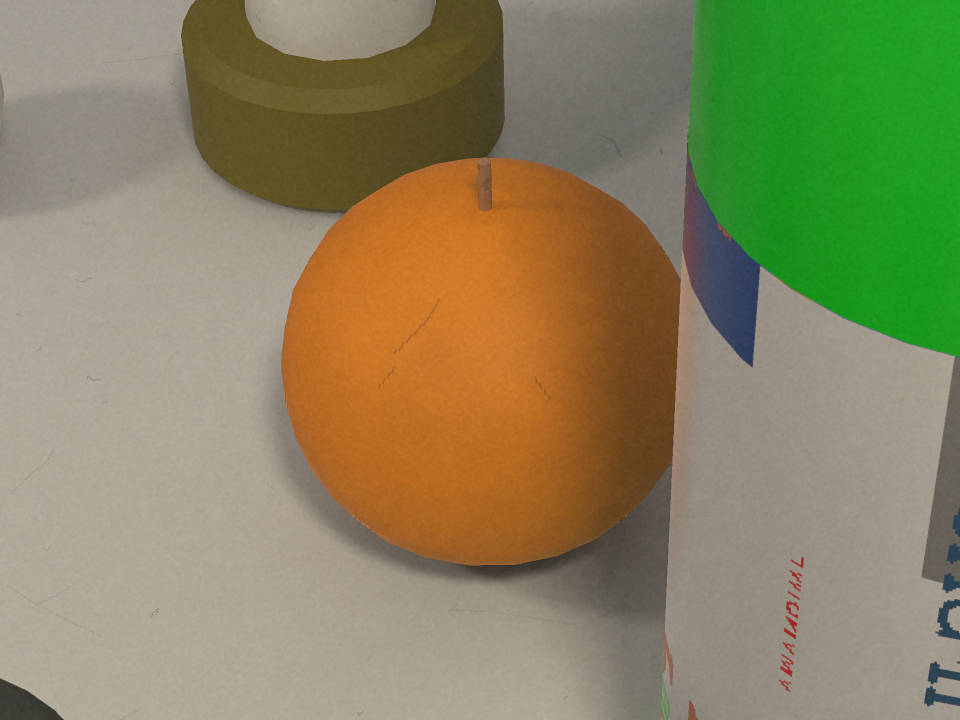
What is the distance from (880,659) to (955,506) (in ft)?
0.10

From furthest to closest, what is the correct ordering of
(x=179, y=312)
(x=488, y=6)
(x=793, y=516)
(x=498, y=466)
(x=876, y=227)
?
(x=488, y=6) > (x=179, y=312) > (x=498, y=466) > (x=793, y=516) > (x=876, y=227)

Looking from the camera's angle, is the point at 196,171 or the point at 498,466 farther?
the point at 196,171

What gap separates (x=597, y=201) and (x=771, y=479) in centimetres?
14.7

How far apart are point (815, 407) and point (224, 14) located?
0.30 meters

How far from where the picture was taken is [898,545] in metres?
0.27

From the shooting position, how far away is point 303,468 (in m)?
0.46

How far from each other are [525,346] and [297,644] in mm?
79

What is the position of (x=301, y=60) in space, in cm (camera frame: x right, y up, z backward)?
(-4.2, 7.0, -51.7)

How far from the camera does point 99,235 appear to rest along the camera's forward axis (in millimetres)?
526

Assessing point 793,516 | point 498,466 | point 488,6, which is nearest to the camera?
point 793,516

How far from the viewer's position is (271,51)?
1.708ft

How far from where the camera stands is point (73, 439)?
47.1 centimetres

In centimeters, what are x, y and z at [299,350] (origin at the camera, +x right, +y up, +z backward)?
(-3.3, 0.2, -41.1)

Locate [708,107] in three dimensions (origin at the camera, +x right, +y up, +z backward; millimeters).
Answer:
(27, 30, -262)

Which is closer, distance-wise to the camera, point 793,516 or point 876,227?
point 876,227

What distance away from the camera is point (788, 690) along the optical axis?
0.29 metres

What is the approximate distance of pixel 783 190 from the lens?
0.25 metres

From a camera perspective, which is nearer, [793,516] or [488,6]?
[793,516]

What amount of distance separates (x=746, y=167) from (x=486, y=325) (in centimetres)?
14.0

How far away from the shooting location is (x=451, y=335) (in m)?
0.39

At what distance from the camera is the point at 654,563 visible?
0.44m

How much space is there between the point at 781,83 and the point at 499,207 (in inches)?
6.55
